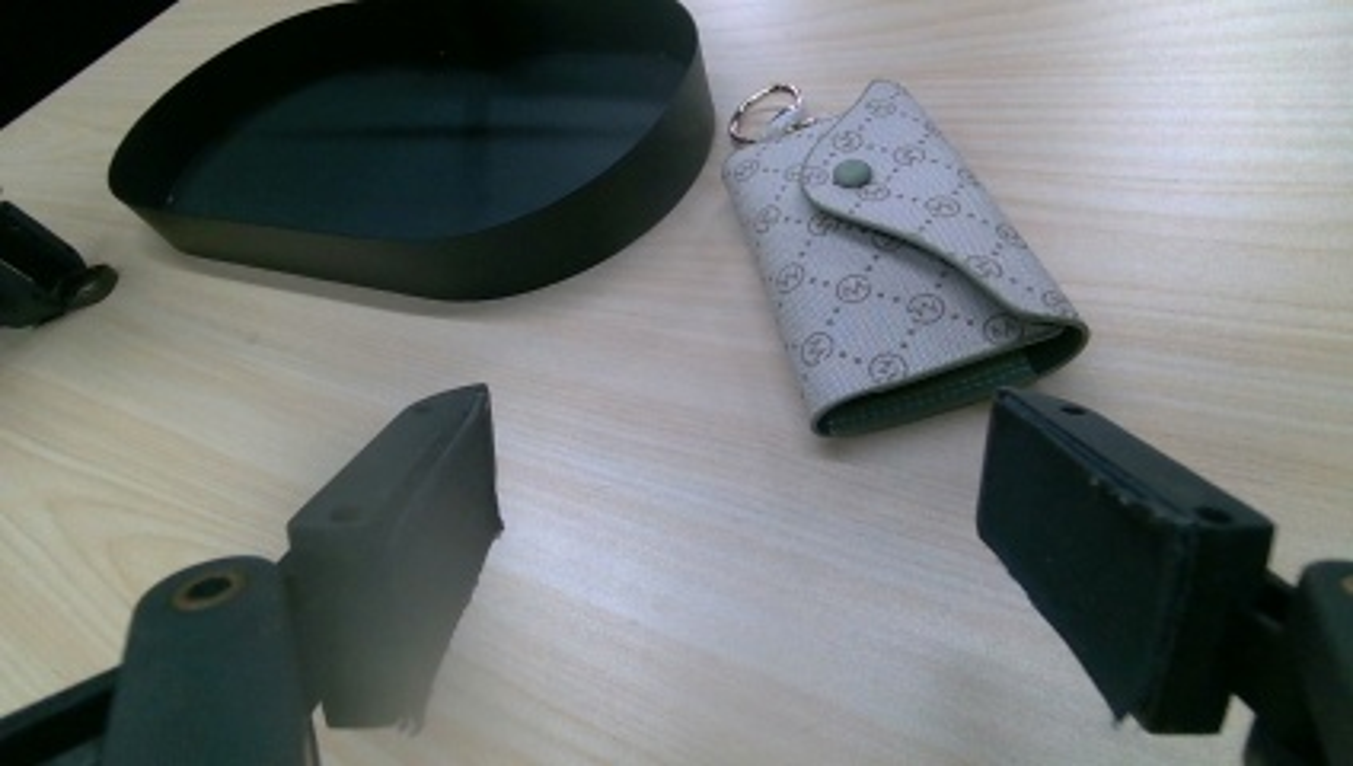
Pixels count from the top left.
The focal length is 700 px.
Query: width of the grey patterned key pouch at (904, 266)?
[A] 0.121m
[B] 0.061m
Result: B
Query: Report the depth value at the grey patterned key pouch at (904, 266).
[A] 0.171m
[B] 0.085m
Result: A
